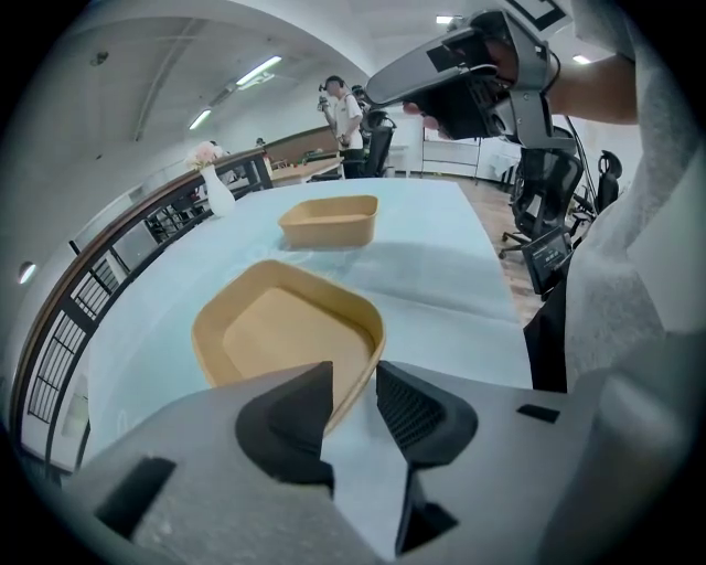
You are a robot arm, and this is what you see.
- Which is closer to where the photo was taken from, pixel 491,264 or pixel 235,149?
- pixel 491,264
- depth check: pixel 353,351 beyond pixel 362,291?
- nope
- How far do you reckon pixel 258,279 is from pixel 235,149?
- about 6.113 m
- Please compute the straight-line distance between pixel 301,220 and pixel 353,351.
- about 0.280 m
- Pixel 418,362 to pixel 491,264, how far?
- about 0.173 m
- How far back from the lens is pixel 418,362?
- about 0.122 m
